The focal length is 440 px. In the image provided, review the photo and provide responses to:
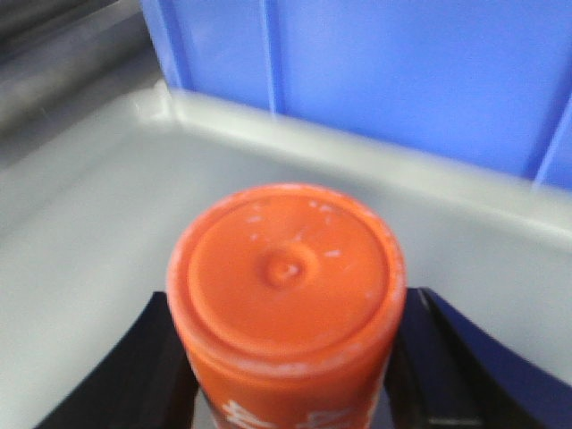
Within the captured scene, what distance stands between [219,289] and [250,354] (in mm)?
13

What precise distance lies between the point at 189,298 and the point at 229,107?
0.757ft

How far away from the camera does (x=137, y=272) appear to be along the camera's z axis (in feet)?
0.71

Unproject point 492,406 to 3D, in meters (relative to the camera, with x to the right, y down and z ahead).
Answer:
(0.031, 0.031, 0.066)

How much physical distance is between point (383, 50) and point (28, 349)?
21.3cm

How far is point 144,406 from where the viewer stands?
0.07 metres

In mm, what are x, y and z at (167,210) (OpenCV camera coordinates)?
(-65, 6, 245)

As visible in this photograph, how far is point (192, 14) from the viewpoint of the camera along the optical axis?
26.6 centimetres

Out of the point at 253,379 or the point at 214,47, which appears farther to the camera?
the point at 214,47

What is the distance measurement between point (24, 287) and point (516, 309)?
0.733 ft

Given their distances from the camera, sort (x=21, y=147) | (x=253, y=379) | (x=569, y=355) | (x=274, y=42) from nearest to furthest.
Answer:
(x=253, y=379) → (x=569, y=355) → (x=274, y=42) → (x=21, y=147)

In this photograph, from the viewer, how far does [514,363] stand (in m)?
0.07

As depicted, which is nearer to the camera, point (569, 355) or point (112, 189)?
point (569, 355)

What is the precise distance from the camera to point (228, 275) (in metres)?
0.08

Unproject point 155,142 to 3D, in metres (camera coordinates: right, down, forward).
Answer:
(-0.085, -0.038, 0.290)

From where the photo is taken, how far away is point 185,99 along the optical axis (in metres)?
0.30

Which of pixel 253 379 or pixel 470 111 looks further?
pixel 470 111

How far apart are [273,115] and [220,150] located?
40 millimetres

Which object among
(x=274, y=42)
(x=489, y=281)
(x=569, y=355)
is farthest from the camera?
(x=274, y=42)

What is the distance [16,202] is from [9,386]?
4.35 inches

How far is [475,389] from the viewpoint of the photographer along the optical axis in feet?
0.24

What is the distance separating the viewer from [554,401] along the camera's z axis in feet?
0.21

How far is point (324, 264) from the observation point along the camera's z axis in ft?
0.27
